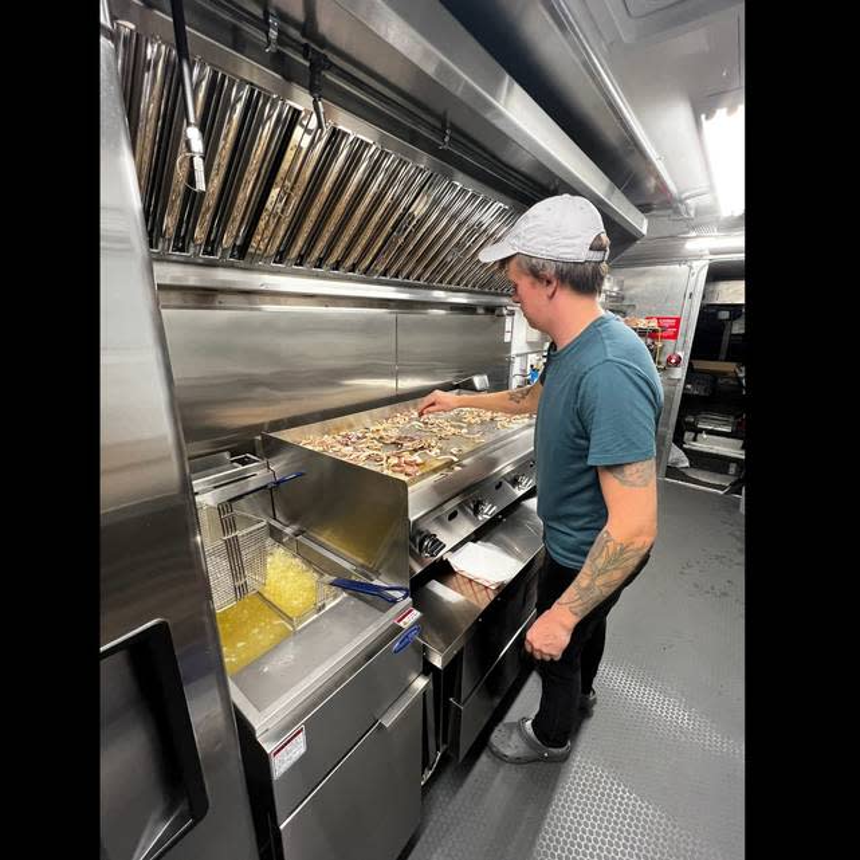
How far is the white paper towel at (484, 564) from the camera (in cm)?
174.4
